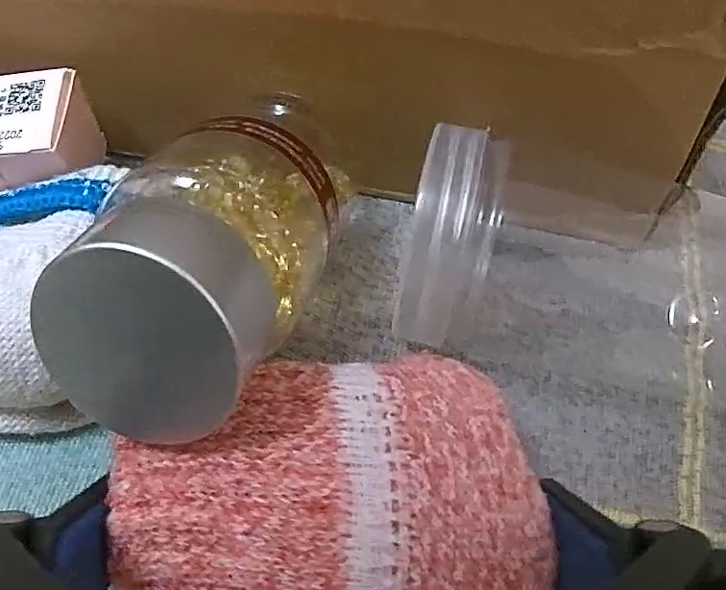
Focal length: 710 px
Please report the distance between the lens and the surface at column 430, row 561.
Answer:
~11.0 centimetres
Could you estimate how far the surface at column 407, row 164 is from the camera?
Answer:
~19.0 centimetres
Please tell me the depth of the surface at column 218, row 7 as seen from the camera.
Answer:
~15.5 centimetres
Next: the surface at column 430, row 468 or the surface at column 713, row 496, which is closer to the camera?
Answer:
the surface at column 430, row 468
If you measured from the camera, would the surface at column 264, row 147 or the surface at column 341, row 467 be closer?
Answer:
the surface at column 341, row 467
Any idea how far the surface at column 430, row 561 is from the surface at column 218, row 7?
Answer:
~12.7 centimetres
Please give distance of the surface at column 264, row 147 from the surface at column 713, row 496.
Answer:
~13.3 centimetres
